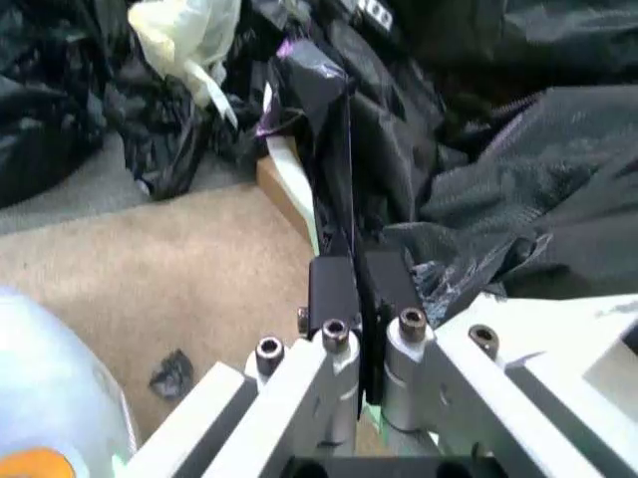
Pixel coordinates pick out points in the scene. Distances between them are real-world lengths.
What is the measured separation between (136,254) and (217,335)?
0.234 metres

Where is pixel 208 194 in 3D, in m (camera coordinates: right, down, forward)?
(-0.259, -0.085, 0.792)

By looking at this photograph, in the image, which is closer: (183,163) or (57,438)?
(57,438)

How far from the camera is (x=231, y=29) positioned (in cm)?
88.9

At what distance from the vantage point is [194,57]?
83.3 cm

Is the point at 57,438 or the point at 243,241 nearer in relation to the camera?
the point at 57,438

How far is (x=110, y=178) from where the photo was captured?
30.69 inches

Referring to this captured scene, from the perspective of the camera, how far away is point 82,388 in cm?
28.1

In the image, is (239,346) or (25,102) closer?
(239,346)

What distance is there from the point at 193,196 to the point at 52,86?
14.53 inches

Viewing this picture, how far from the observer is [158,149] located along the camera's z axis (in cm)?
76.4

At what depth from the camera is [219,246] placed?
69.9 centimetres

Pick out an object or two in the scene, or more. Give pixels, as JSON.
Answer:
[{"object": "bag", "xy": [329, 159]}]

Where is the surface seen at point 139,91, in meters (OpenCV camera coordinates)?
(-0.403, -0.258, 0.739)

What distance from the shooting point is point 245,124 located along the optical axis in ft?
2.792

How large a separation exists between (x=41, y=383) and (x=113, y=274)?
1.298 feet

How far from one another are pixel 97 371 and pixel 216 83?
726 mm

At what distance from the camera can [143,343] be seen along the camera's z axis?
54.4 centimetres
